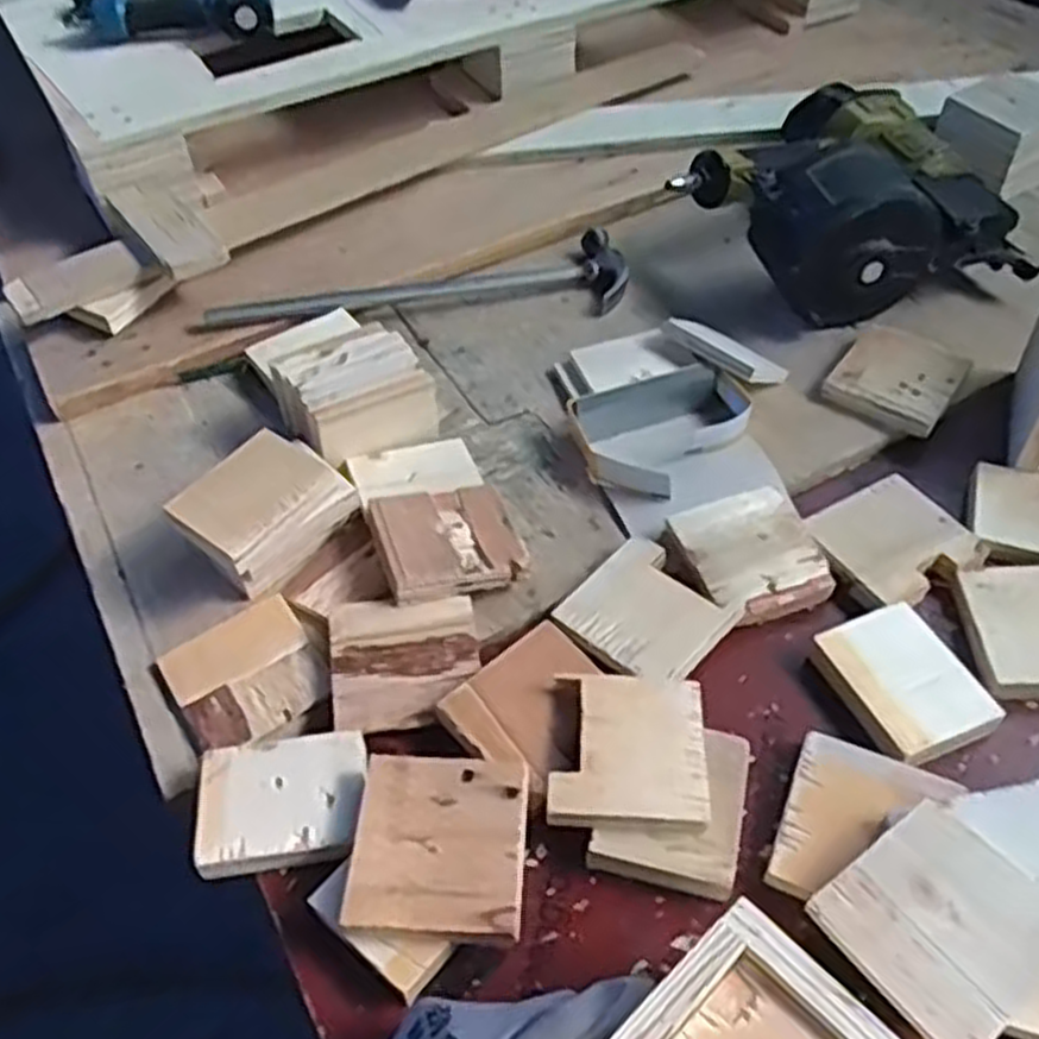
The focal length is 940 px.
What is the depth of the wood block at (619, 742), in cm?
52.5
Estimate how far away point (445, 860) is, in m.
0.482
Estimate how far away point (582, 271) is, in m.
0.803
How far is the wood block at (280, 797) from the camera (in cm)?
52.6
